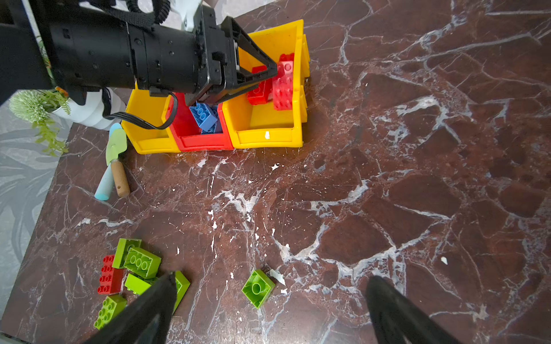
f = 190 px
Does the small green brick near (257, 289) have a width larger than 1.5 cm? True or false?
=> True
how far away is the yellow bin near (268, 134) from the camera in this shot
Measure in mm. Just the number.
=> 304
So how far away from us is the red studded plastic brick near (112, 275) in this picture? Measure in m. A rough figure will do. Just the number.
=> 0.36
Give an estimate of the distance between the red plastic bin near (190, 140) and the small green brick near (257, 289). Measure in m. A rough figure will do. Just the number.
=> 0.26
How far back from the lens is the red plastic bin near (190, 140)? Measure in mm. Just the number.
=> 361
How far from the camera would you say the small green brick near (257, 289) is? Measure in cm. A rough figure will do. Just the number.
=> 27
